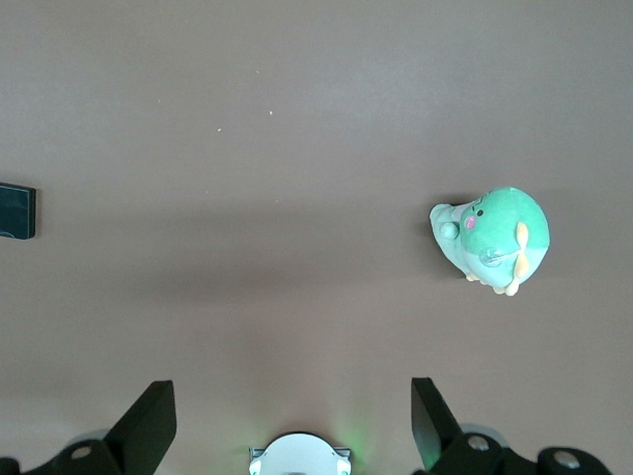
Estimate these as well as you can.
Is the spot at x=162, y=372 less than 100 centimetres from the camera?
=> yes
Taking the toy at x=495, y=239 as the reference, how far behind it is the spot at x=575, y=281 in depth? If it isn't there, say "None".
=> about 18.9 centimetres
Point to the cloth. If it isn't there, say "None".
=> None
The spot at x=188, y=434 is how far from the camera?
=> about 74.3 centimetres
